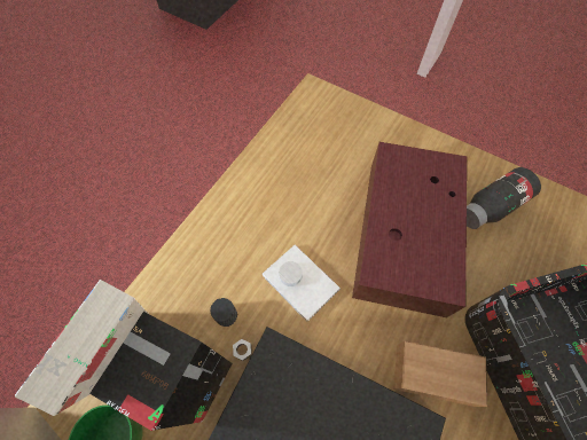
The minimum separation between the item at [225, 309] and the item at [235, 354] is 22 mm.
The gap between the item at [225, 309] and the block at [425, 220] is 135 mm.
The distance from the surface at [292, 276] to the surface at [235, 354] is 105 mm.
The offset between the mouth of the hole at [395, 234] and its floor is 7 mm.
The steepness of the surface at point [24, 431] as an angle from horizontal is 90 deg.
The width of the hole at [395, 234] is 15 mm.
